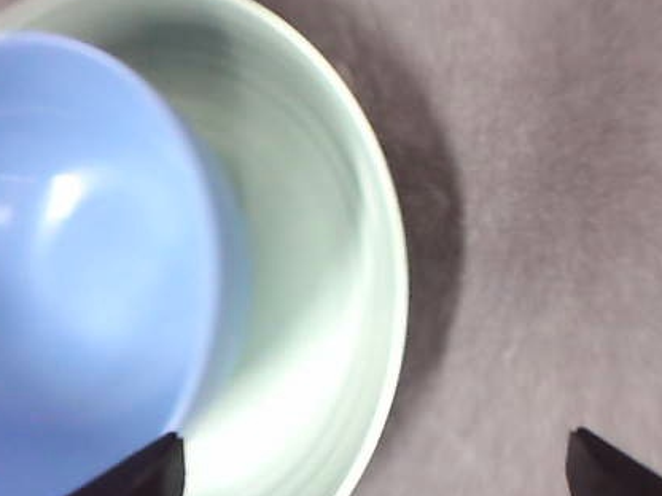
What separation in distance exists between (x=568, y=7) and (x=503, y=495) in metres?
0.14

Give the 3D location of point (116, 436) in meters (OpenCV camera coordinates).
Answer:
(-0.069, 0.061, 0.234)

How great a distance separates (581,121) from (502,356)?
0.235 ft

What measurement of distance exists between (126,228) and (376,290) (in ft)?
0.33

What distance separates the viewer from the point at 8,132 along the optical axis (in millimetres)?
245

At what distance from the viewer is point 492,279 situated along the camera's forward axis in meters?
0.21

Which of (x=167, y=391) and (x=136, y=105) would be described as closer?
(x=136, y=105)

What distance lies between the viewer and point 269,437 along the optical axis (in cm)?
22.6

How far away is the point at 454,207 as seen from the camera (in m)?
0.22

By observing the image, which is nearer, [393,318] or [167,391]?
[393,318]

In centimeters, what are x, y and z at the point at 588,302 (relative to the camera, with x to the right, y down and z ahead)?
(7.2, 1.5, 19.8)

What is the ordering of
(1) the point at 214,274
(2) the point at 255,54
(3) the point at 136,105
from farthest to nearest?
1. (2) the point at 255,54
2. (3) the point at 136,105
3. (1) the point at 214,274

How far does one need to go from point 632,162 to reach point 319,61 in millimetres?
93

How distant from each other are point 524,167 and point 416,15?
6.0cm

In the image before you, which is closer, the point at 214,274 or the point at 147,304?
the point at 214,274

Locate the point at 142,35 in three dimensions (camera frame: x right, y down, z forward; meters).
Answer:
(-0.064, -0.073, 0.256)

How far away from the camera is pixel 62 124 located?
0.813 ft

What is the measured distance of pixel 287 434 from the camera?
223 mm

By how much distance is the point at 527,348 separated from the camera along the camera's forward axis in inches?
8.01

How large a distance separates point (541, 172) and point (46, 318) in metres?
0.18

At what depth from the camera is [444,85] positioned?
22.0 cm

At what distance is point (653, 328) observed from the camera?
19.1 cm

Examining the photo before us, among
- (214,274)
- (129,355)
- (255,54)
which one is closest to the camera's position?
(214,274)
